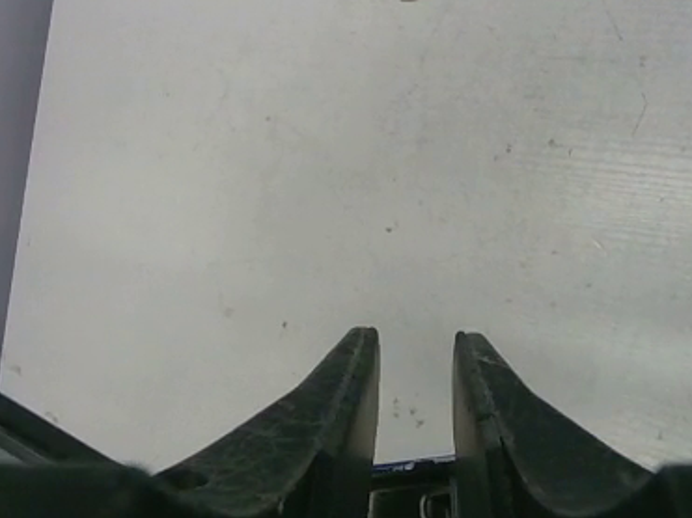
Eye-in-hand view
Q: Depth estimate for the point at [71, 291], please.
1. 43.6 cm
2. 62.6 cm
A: 2.
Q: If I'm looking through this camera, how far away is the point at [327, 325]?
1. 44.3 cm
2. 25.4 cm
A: 1.
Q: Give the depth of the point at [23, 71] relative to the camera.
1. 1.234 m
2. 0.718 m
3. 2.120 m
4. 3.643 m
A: 2.
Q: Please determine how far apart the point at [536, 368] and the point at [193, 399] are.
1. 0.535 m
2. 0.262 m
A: 2.
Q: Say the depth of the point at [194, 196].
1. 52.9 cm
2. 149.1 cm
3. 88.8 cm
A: 1.
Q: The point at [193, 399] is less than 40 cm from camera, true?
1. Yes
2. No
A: 2.
